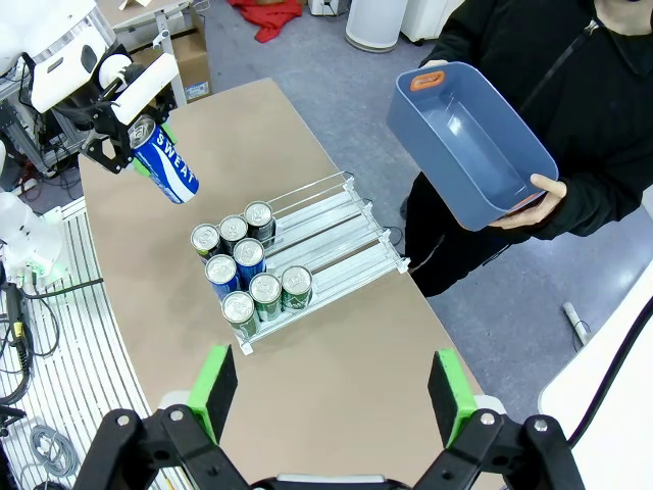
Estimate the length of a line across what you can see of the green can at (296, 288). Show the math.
Actual size ≈ 4.8 cm
Endpoints: (282, 288), (311, 288)
Size in pixels = 311 − 282 = 29 px
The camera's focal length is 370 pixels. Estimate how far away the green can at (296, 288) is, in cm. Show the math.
Depth = focal length × actual size / size in pixels = 370 × 4.8 / 29 = 61.2 cm
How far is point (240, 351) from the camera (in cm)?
67.1
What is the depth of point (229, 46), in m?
2.297
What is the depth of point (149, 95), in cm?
28.6
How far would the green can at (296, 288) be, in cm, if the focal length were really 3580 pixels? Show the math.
Depth = focal length × actual size / size in pixels = 3580 × 4.8 / 29 = 592.6 cm
